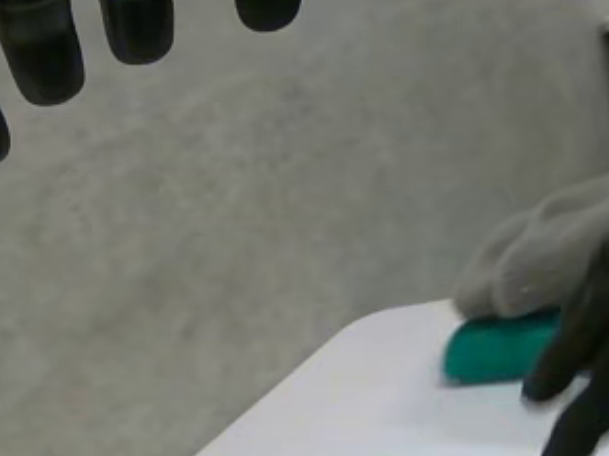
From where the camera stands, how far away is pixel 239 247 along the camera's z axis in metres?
0.886

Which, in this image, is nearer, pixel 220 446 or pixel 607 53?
pixel 220 446

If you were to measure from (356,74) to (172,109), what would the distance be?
316 mm

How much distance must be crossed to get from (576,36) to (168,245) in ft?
3.562

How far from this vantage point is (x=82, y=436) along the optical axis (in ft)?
2.316

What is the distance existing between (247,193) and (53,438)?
34.8cm

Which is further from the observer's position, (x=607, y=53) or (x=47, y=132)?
(x=607, y=53)

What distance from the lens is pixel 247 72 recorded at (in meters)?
0.947

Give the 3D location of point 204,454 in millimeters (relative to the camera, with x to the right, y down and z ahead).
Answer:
(-98, 221, 777)

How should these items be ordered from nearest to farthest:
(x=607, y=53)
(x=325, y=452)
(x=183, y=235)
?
(x=325, y=452) < (x=183, y=235) < (x=607, y=53)

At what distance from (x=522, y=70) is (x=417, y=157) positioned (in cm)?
37.9

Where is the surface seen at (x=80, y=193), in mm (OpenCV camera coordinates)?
(-204, -30, 759)

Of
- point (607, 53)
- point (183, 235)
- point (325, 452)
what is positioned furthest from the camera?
point (607, 53)

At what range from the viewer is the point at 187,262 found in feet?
2.724

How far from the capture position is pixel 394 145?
112.4cm

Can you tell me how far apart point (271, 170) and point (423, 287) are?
29.9 cm

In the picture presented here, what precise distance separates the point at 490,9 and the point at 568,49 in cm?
26.6

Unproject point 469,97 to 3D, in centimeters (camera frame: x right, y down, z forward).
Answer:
(25.0, -19.4, 128.5)

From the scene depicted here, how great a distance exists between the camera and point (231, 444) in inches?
30.36

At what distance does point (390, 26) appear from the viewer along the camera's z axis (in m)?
1.164

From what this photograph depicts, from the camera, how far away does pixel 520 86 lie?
140.8 centimetres

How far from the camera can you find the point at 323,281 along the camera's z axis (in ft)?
3.182

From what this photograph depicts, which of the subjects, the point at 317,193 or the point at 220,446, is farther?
the point at 317,193
